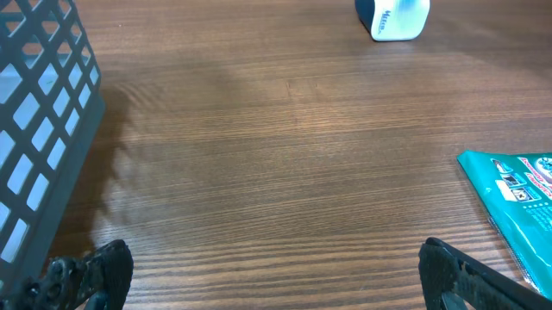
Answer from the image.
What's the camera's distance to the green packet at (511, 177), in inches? 10.4in
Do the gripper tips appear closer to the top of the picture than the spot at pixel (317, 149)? no
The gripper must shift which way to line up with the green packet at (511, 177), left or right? right
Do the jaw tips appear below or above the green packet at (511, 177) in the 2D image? below
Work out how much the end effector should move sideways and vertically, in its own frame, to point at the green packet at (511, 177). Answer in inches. 8.8in to the right, 2.5in down
